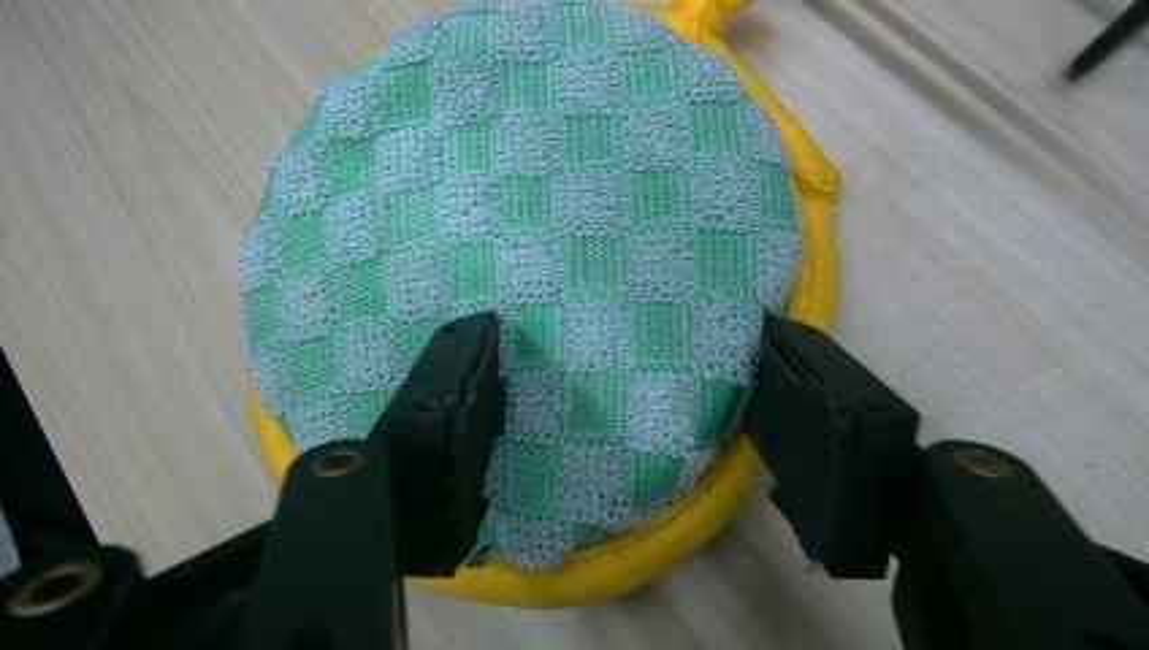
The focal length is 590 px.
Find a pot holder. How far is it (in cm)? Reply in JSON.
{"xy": [551, 169], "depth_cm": 10.6}
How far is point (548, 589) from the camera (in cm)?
10.3
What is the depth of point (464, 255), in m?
0.106
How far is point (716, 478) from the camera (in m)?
0.097
